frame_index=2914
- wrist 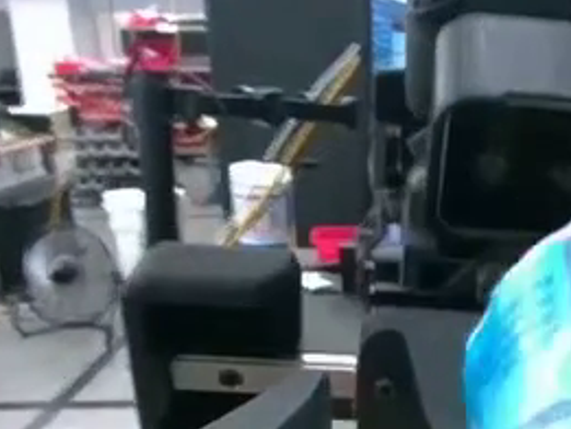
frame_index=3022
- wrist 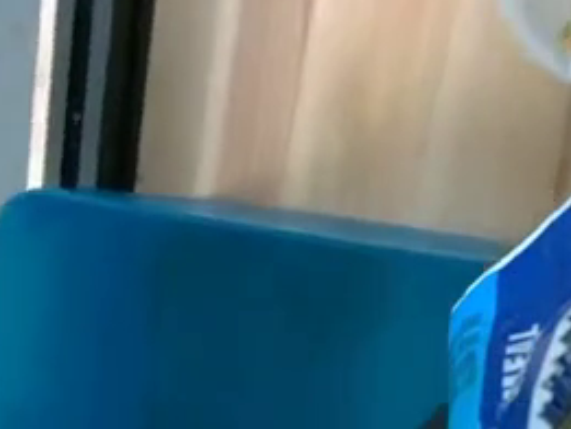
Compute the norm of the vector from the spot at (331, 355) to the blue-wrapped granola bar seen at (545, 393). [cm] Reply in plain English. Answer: Roughly 18cm in a straight line.
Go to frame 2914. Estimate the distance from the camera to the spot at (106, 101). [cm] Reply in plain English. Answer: The depth is 485cm.
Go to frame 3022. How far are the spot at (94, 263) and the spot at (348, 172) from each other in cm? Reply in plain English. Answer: Around 8cm, point to point.
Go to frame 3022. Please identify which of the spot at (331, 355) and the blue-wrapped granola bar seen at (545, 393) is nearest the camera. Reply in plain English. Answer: It's the blue-wrapped granola bar seen at (545, 393).
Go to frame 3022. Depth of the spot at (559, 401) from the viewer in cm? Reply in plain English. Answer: Roughly 6cm from the viewpoint.
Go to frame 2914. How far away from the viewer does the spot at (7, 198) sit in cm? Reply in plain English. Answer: Roughly 414cm from the viewpoint.
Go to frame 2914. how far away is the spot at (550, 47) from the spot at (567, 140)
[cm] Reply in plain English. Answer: The distance is about 2cm.
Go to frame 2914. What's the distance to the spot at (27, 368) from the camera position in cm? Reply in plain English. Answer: 348cm.
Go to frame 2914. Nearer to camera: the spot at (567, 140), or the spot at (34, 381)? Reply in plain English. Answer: The spot at (567, 140).
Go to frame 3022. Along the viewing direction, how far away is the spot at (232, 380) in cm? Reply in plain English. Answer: Looks like 25cm.
